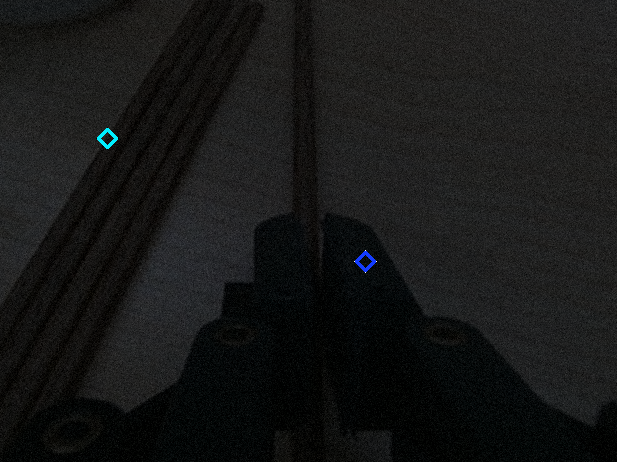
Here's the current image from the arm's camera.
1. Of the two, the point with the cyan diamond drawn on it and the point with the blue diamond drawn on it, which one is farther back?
The point with the cyan diamond drawn on it.
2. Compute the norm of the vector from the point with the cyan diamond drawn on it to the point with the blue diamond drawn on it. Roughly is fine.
Roughly 79 millimeters.
